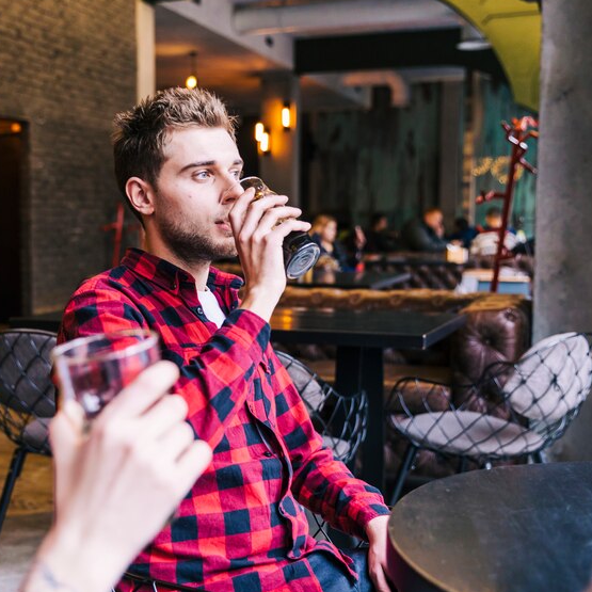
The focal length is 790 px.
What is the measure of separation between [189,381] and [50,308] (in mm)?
7012

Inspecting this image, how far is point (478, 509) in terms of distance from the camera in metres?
1.03

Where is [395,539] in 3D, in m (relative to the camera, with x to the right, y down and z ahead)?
(0.12, 0.29, 0.94)

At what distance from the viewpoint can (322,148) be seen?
16036 millimetres

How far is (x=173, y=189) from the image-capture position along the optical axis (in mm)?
1408

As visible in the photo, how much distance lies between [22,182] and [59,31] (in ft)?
4.81

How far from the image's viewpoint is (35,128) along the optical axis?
7.30m

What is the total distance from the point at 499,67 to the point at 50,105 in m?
6.09

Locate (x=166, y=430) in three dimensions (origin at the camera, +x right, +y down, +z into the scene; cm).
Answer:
(-8, 9, 52)

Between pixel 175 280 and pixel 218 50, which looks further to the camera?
pixel 218 50

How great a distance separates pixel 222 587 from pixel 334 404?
5.95 ft

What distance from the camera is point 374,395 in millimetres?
2710

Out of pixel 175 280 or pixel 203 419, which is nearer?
pixel 203 419

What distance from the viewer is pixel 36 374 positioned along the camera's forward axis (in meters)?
2.44

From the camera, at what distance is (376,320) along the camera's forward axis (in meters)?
2.90

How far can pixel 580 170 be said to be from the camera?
3.09 m

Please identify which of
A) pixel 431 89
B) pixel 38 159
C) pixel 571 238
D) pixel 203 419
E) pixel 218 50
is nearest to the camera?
pixel 203 419

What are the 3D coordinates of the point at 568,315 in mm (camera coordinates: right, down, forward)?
(1086, 77, 3161)

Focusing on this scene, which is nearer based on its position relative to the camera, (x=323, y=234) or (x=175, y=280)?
(x=175, y=280)

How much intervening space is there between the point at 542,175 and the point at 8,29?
529cm

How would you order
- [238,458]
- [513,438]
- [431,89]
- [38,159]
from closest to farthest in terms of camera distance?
[238,458]
[513,438]
[38,159]
[431,89]

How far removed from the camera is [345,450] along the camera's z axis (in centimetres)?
236

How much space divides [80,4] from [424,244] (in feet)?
15.4
